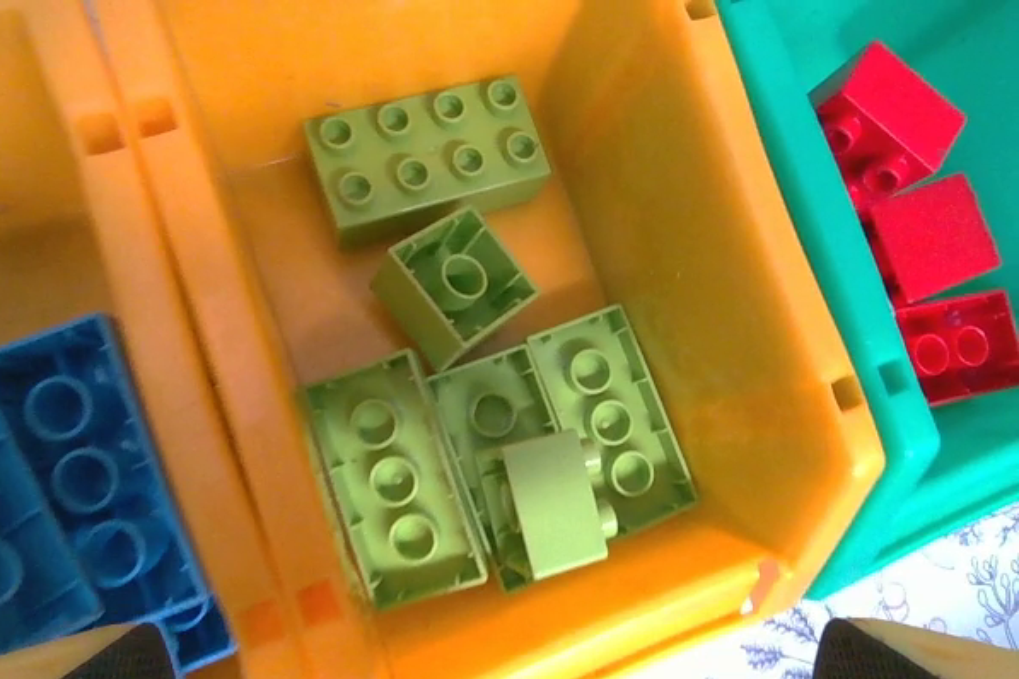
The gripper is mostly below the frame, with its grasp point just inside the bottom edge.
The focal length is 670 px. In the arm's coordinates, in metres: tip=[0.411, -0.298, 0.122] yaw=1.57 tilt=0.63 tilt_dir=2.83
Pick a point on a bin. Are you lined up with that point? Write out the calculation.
Bin: at (695, 256)
Where the gripper would land if lowered straight down: (420, 585)
Error right in the picture ≈ 0.064 m
Error up in the picture ≈ 0.081 m
Picture right, in the arm's axes = (cos(yaw), sin(yaw)) = (cos(1.57), sin(1.57)) = (0.001, 1.000)
Picture up, in the arm's axes = (-sin(yaw), cos(yaw)) = (-1.000, 0.001)
Move = error right × picture right + error up × picture up = 0.064 × (0.001, 1.000) + 0.081 × (-1.000, 0.001) = (-0.081, 0.064) m
Goal = tip + move = (0.411, -0.298) + (-0.081, 0.064) = (0.330, -0.234) m
Distance to move = √((-0.081)² + 0.064²) = 0.103 m
Lined up (within 0.02 m)? 0.103 ≥ 0.02, so no
